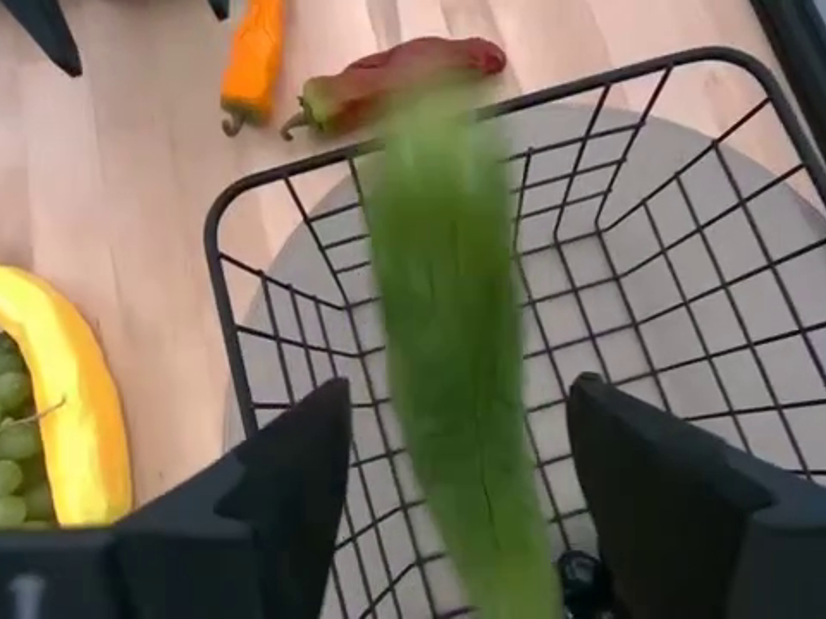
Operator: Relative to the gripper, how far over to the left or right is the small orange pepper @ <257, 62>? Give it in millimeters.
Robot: left 103
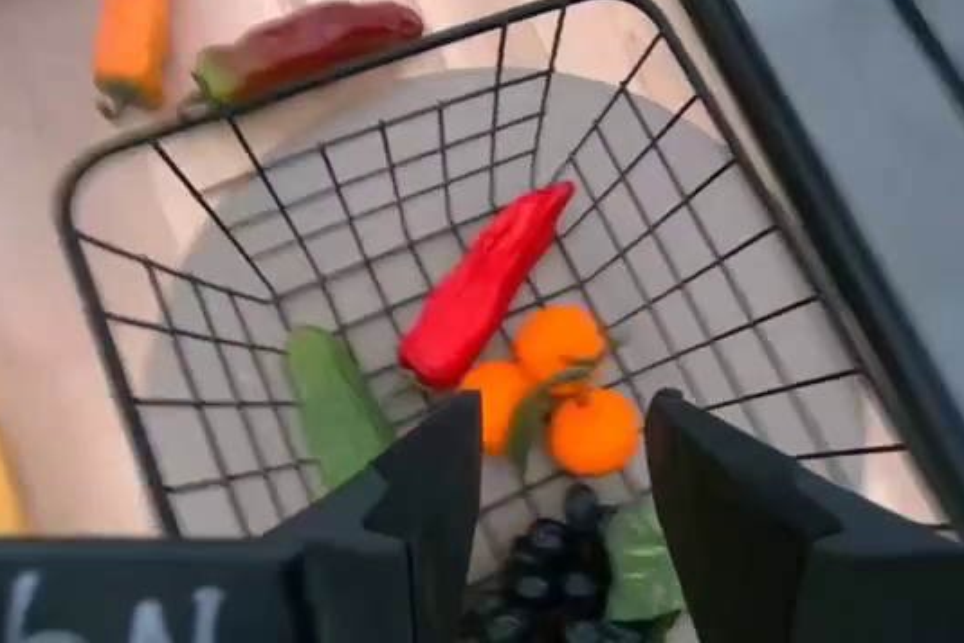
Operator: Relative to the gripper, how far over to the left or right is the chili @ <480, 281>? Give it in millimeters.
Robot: left 25
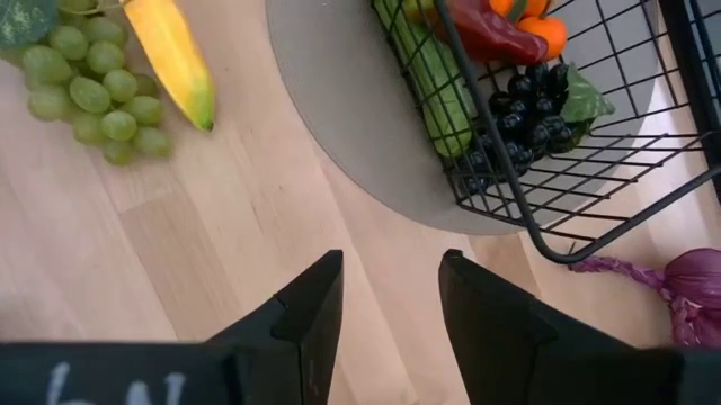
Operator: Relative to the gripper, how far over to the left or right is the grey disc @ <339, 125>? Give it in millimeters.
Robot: left 27
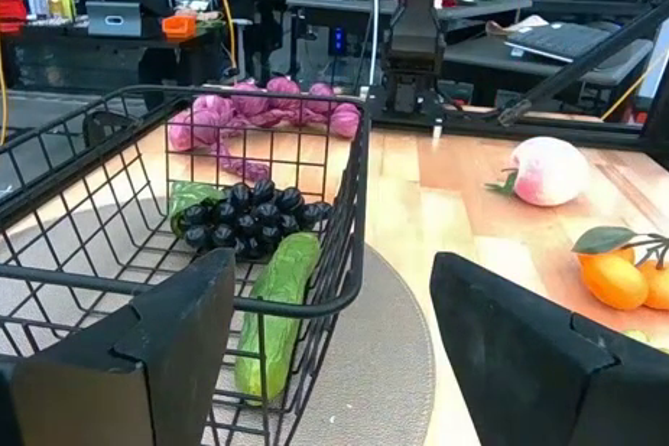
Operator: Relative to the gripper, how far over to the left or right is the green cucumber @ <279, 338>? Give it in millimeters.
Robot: left 19
